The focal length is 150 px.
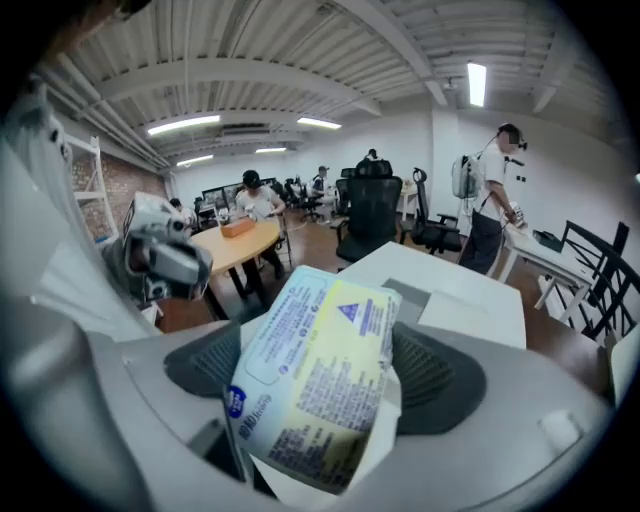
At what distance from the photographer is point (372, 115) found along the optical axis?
3.205 m

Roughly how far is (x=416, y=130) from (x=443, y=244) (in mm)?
3470

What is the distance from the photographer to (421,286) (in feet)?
1.389

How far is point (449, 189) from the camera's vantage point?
2.668 meters

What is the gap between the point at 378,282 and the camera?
467 millimetres

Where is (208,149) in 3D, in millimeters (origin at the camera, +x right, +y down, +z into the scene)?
(-3585, -3319, 3628)

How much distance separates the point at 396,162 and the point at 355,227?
10.919ft

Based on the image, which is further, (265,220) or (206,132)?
(206,132)

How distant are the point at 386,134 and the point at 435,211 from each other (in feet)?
8.031

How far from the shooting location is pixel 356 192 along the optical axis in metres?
1.436

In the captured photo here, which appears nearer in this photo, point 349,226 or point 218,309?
point 218,309

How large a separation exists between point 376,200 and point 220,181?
5577 mm

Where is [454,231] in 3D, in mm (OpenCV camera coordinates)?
(1259, -196, 1128)

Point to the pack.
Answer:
(315, 384)

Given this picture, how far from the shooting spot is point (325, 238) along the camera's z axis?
10.137 feet

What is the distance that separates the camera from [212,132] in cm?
279.4

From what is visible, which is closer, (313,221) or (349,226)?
(349,226)

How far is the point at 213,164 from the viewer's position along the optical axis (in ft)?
13.837
